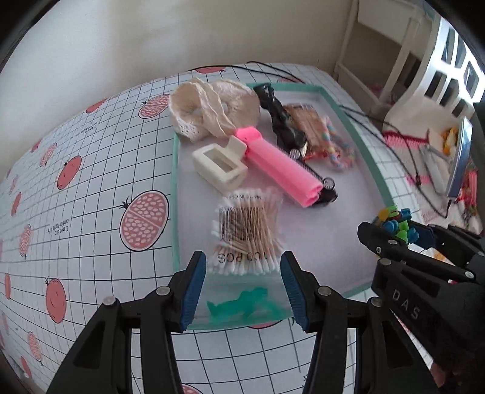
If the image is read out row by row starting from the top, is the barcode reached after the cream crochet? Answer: yes
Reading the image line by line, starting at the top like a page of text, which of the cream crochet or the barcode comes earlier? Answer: the cream crochet
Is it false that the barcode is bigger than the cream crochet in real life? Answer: yes
